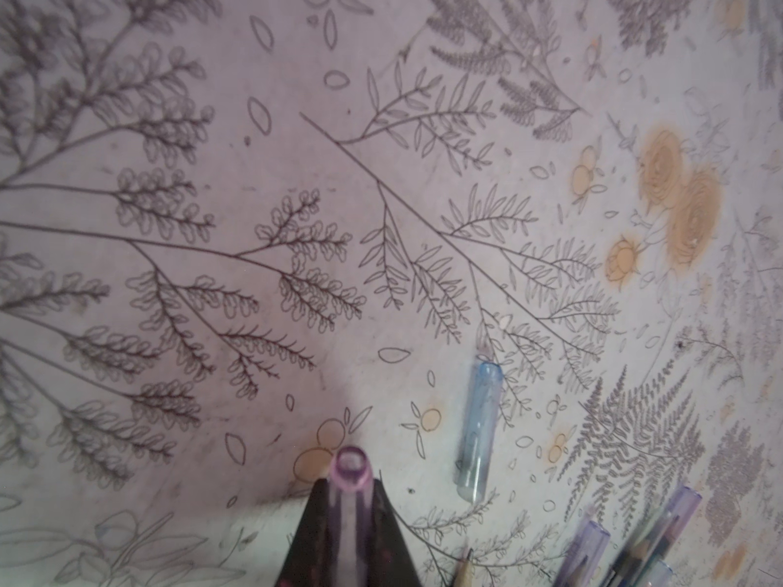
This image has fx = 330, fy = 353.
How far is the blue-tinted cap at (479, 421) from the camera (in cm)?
11.6
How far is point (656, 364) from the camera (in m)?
0.164
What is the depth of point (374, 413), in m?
0.099
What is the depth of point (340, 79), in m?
0.076
